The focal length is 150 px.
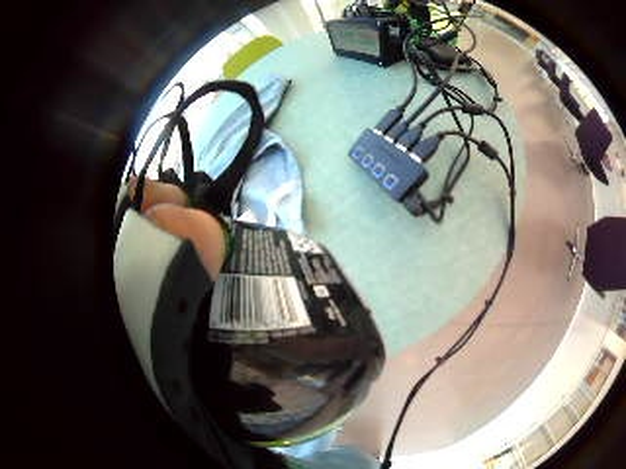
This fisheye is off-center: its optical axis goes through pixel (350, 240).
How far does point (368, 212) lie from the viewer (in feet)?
0.55

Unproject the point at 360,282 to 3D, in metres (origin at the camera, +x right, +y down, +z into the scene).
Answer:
(0.013, 0.052, 0.175)

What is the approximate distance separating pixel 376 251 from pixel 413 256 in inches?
1.71

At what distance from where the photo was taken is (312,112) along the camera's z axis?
0.17m

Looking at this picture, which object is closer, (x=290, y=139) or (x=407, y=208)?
(x=407, y=208)

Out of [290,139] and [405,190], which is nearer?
[405,190]

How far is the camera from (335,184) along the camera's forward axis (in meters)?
0.17

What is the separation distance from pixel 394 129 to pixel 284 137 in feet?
0.53

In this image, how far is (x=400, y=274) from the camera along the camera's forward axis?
0.540 ft

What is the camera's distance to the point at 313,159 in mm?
175

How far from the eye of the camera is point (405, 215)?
15.9 centimetres

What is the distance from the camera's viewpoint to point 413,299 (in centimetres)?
16.3

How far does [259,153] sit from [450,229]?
0.917 feet

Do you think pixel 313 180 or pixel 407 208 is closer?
pixel 407 208

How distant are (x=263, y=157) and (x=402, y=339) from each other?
32.9 cm

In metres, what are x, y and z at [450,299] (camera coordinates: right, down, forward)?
(0.126, 0.076, 0.154)

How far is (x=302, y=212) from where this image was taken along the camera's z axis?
0.18m

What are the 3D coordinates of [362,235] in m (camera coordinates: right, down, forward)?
(0.015, -0.005, 0.170)

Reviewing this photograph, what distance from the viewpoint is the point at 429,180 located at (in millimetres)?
151

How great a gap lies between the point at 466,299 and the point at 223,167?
40.0cm

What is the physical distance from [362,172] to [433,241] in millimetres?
114
